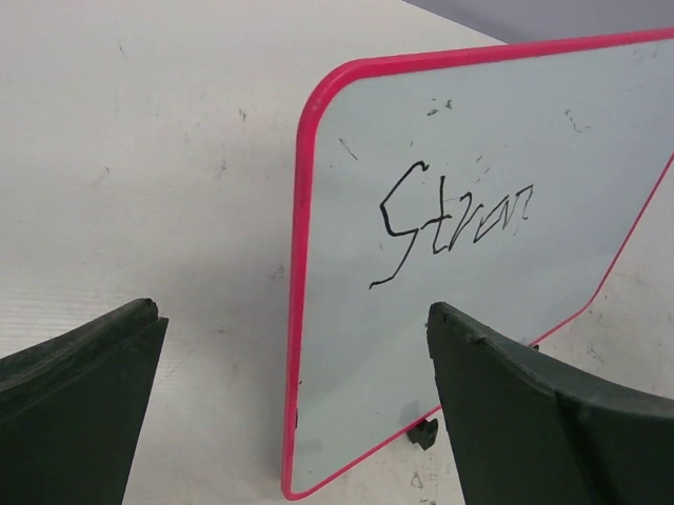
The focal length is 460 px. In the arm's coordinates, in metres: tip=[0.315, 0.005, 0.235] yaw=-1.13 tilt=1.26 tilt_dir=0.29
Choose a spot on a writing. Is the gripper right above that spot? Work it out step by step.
Writing: at (500, 215)
Where the gripper would land: (175, 370)
Gap right in the picture ≈ 0.159 m
Gap up in the picture ≈ 0.086 m
Picture right, in the arm's axes = (cos(yaw), sin(yaw)) = (cos(-1.13), sin(-1.13)) = (0.427, -0.904)
Picture up, in the arm's axes = (-sin(yaw), cos(yaw)) = (0.904, 0.427)
Move = gap right · picture right + gap up · picture up = 0.159 · (0.427, -0.904) + 0.086 · (0.904, 0.427) = (0.146, -0.107) m
New position = tip + move = (0.315, 0.005) + (0.146, -0.107) = (0.461, -0.102) m
Length of the move = √(0.146² + (-0.107)²) = 0.181 m
Lined up (within 0.02 m)? 0.181 ≥ 0.02, so no
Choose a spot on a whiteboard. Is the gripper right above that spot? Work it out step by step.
Whiteboard: at (484, 155)
Where the gripper would land: (175, 370)
Gap right in the picture ≈ 0.112 m
Gap up in the picture ≈ 0.097 m
Picture right, in the arm's axes = (cos(yaw), sin(yaw)) = (cos(-1.13), sin(-1.13)) = (0.427, -0.904)
Picture up, in the arm's axes = (-sin(yaw), cos(yaw)) = (0.904, 0.427)
Move = gap right · picture right + gap up · picture up = 0.112 · (0.427, -0.904) + 0.097 · (0.904, 0.427) = (0.136, -0.060) m
New position = tip + move = (0.315, 0.005) + (0.136, -0.060) = (0.451, -0.055) m
Length of the move = √(0.136² + (-0.060)²) = 0.149 m
Lined up (within 0.02 m)? 0.149 ≥ 0.02, so no
